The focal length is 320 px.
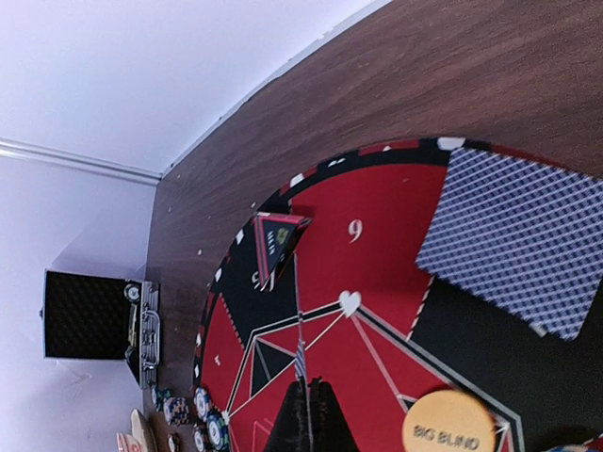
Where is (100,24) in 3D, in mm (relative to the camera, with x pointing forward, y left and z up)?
(244, 217, 209)

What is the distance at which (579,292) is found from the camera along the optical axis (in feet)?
0.290

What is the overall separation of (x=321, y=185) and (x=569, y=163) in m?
0.157

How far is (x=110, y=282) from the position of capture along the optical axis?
65.0cm

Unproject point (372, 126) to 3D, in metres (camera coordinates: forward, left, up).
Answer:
(0.196, -0.043, 0.062)

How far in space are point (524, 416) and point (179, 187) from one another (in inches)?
21.77

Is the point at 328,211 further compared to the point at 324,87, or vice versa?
the point at 324,87

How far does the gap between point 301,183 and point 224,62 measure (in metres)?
0.195

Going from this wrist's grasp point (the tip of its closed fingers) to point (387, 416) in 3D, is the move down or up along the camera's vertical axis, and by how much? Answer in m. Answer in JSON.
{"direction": "down", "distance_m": 0.049}

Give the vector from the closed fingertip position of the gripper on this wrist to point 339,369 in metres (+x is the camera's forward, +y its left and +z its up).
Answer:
(0.088, -0.019, -0.034)

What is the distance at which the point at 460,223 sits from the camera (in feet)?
0.447

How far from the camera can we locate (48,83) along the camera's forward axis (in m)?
0.332

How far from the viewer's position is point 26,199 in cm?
54.6

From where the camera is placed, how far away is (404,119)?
176 millimetres

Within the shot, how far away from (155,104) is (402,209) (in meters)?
0.407

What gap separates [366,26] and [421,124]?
0.112 meters

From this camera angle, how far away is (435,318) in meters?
0.139

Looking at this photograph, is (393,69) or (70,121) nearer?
(393,69)

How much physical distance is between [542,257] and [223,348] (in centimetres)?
28.8

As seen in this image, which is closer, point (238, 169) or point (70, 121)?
point (238, 169)

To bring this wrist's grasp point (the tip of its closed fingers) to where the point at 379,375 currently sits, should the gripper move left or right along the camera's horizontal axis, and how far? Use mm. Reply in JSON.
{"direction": "right", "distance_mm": 38}

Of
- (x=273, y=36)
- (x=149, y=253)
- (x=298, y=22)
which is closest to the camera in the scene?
(x=298, y=22)

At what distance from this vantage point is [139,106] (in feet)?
1.377

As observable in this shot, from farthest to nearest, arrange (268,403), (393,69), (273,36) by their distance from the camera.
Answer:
(273,36) → (268,403) → (393,69)

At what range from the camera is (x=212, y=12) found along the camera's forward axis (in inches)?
9.73

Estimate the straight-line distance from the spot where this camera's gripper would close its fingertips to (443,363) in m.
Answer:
0.074

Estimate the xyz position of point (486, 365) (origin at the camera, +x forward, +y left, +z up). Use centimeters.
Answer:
(11.4, -7.8, -6.2)
